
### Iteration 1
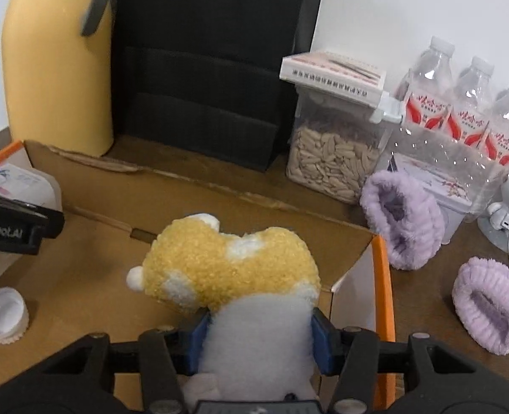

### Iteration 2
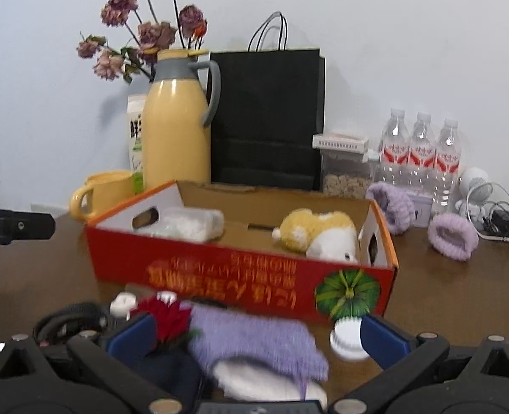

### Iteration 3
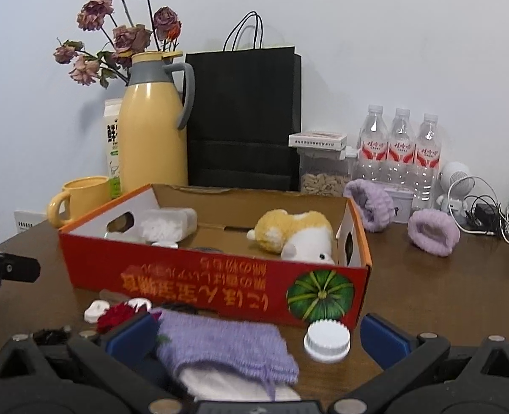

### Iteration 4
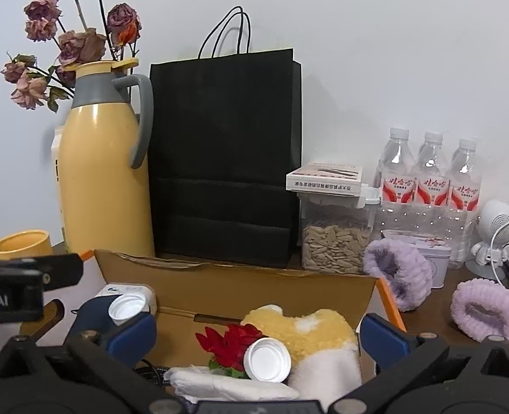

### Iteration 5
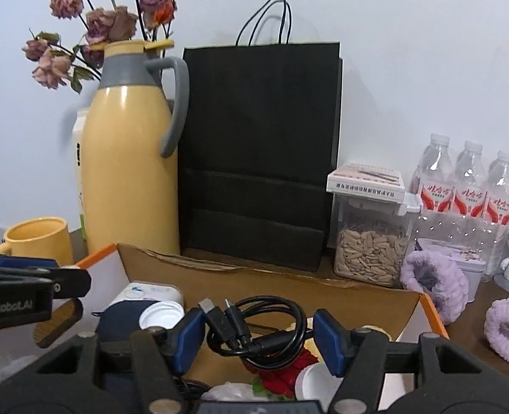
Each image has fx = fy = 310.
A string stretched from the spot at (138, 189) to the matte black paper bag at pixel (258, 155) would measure 0.177 m.
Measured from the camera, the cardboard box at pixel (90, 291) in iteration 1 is 0.207 m away.
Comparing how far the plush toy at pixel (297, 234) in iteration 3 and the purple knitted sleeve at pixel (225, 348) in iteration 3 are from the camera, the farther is the plush toy.
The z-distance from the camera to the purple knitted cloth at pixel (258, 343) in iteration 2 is 0.189 m.
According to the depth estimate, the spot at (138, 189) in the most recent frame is 0.372 m from the camera.
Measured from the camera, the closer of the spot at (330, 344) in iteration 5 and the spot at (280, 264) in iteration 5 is the spot at (330, 344) in iteration 5.
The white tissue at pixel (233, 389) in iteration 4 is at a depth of 0.146 m.
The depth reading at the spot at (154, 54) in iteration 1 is 0.359 m.
